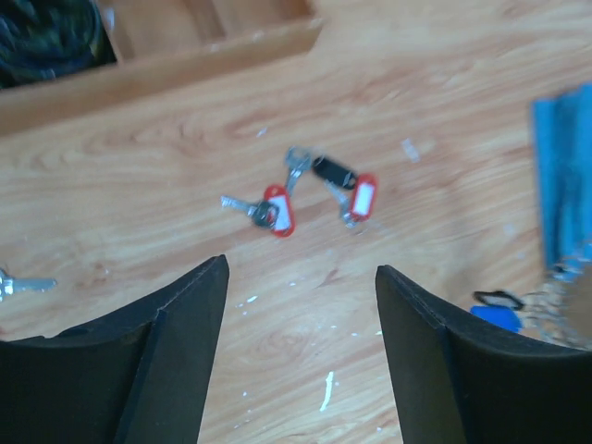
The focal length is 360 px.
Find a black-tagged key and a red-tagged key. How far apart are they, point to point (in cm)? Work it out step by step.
Black-tagged key: at (326, 166), depth: about 34.3 cm
Red-tagged key: at (276, 193), depth: about 33.0 cm
Difference in the image plane: about 5.3 cm
Depth difference = 34.3 - 33.0 = 1.3 cm
Distance = sqrt(difference in the image plane^2 + depth difference^2) = sqrt(5.3^2 + 1.3^2) = 5.5 cm
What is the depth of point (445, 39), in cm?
41.1
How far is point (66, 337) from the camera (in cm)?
6.9
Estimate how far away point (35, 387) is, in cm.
4.9
